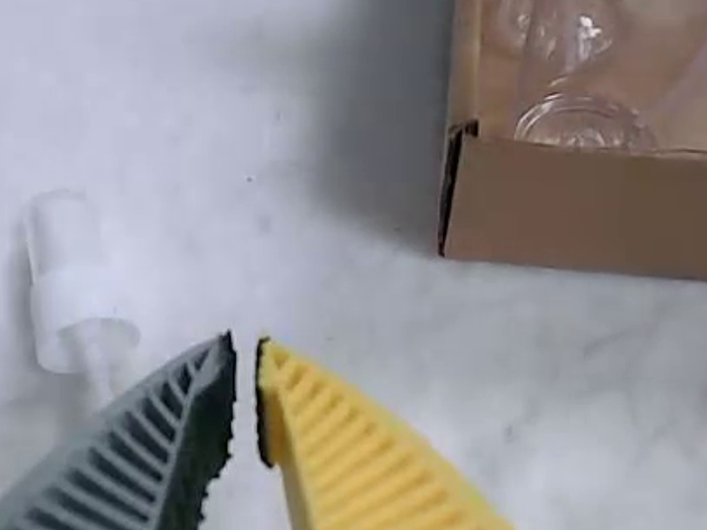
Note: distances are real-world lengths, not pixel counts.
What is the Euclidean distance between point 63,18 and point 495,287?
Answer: Approx. 15.2 centimeters
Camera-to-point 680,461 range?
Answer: Approx. 16.4 centimeters
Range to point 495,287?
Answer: Approx. 18.3 centimeters
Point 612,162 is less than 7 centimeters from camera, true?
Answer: No
